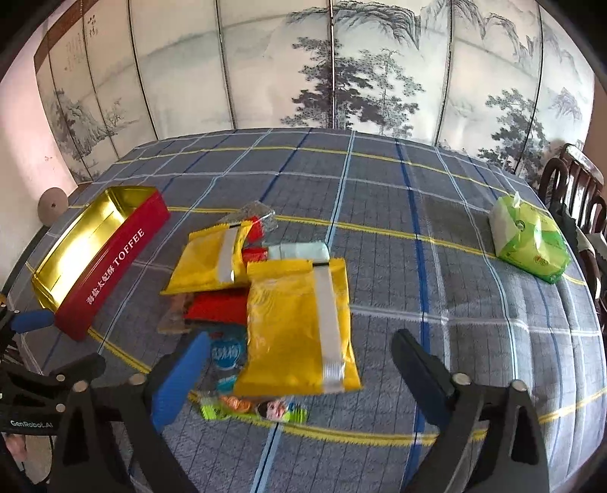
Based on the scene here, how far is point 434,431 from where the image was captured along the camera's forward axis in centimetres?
12.1

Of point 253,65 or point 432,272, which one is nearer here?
point 432,272

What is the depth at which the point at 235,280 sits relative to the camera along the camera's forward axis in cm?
17.0

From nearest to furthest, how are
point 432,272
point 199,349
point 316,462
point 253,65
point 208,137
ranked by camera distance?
point 199,349 < point 316,462 < point 432,272 < point 208,137 < point 253,65

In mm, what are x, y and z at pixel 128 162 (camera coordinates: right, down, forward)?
(-518, -305, 521)

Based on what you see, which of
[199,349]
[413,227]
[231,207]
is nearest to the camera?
[199,349]

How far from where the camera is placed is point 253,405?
133 millimetres

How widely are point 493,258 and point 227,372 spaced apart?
1.087 feet

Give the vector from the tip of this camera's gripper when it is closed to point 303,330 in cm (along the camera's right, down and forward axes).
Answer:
(0.1, 0.3, 0.3)

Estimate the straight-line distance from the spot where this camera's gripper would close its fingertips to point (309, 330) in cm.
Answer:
0.6

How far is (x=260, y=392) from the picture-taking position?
112 millimetres

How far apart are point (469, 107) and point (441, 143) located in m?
0.245

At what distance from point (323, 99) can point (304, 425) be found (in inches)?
40.69

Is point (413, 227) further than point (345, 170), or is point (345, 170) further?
point (345, 170)

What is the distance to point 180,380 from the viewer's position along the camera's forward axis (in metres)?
0.071

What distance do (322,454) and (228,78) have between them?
1229 millimetres

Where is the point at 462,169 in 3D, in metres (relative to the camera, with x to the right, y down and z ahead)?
(0.355, -0.202, 0.386)

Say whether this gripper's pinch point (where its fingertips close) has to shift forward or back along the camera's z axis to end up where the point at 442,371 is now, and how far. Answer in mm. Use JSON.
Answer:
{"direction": "back", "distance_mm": 63}

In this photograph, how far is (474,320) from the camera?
0.176 m

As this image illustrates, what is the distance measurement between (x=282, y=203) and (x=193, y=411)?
261 millimetres

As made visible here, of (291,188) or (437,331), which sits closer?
(437,331)

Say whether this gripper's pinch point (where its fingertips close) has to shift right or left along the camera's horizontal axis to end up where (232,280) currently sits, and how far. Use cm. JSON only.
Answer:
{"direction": "left", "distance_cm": 5.1}

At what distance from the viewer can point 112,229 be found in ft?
1.001

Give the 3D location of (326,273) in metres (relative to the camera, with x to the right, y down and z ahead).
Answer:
(0.020, 0.008, 0.165)

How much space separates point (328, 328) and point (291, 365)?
0.031m

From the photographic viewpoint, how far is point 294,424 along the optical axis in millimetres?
139

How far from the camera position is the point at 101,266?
0.202 m
